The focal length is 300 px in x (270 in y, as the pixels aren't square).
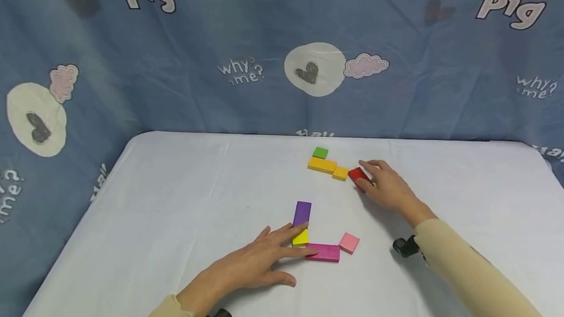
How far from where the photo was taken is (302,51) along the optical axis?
1.762 ft

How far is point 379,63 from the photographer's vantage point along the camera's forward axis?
0.571m

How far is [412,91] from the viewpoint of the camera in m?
0.621

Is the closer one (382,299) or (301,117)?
(382,299)

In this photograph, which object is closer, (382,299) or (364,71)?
(382,299)

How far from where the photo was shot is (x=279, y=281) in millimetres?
508

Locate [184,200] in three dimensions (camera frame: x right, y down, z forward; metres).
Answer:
(-0.191, 0.091, 0.631)

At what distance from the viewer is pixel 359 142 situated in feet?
2.361

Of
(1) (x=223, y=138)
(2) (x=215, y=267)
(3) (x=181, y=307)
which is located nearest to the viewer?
(3) (x=181, y=307)

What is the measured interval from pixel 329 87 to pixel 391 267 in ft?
1.326

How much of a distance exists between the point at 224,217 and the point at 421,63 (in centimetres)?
51.9

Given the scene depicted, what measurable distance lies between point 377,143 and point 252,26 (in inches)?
16.04

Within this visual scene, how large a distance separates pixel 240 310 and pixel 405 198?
338mm

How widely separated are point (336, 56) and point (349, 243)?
39.1cm

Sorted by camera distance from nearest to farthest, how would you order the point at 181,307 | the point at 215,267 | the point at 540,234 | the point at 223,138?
the point at 181,307 < the point at 215,267 < the point at 540,234 < the point at 223,138

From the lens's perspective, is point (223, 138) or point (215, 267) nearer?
point (215, 267)

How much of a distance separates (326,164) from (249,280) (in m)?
0.316

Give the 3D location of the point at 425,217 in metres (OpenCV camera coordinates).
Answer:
(0.233, 0.106, 0.465)

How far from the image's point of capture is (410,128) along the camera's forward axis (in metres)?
0.699

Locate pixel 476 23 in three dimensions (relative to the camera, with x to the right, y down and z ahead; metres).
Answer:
(0.354, -0.275, 0.491)

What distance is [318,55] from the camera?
0.548m

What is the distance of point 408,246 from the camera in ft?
1.602

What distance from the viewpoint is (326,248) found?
21.49 inches
